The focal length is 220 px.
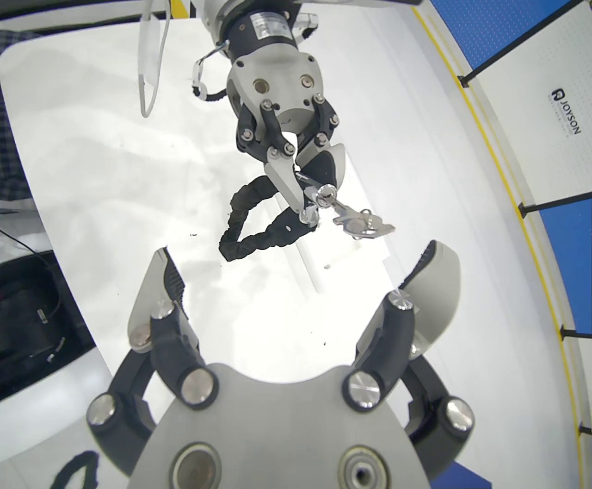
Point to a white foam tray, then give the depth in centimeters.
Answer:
(333, 260), 49.3 centimeters

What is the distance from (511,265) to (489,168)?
0.929m

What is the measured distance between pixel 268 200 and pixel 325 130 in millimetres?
320

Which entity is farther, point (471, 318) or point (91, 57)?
point (471, 318)

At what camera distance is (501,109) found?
2.022 meters

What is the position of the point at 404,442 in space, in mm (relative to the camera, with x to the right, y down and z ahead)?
(27, 48, 47)

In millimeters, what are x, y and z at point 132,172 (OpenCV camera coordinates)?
(-282, -118, 401)

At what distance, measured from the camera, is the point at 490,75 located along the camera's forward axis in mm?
1972

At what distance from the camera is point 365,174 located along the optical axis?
1.391 metres

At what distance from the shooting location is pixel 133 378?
0.072m

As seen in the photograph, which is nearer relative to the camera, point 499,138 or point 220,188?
point 220,188

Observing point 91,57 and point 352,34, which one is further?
point 352,34

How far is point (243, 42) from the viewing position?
0.540 ft

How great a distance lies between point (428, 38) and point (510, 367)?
3.104m

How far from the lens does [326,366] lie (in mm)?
482

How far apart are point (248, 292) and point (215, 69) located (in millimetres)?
501

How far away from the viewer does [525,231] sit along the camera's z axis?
206.1cm

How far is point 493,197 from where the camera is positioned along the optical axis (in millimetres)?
1930
